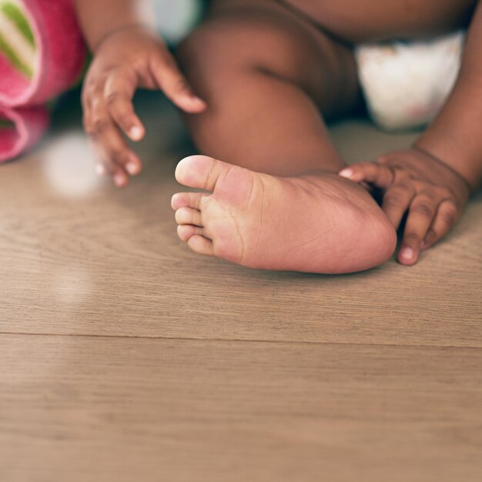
How far is the white diaper from me, looking through this camera? Reply in plain English.
Answer: Roughly 666 millimetres.
Need depth of the spot at x=247, y=38 from the camera. Reply in plain English.
Answer: It's 611 millimetres away.
how far the spot at x=155, y=77 from the white diaper at x=409, y=78
Reply in plain English.
Answer: ~193 millimetres
How far does the camera sit from the spot at x=155, y=77? Reply in plain English.
Answer: Maybe 591 millimetres.
Which object has the greater depth, the spot at x=215, y=356 or the spot at x=419, y=175? Reply in plain English.
Answer: It would be the spot at x=419, y=175.
